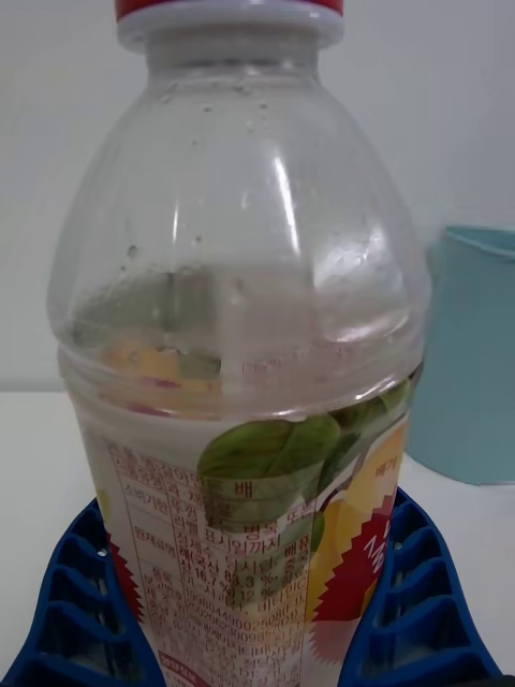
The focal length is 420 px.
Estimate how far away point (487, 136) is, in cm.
42.2
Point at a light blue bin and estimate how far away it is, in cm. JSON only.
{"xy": [464, 411], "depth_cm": 39.4}
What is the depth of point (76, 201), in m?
0.393
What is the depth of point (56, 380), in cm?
47.9
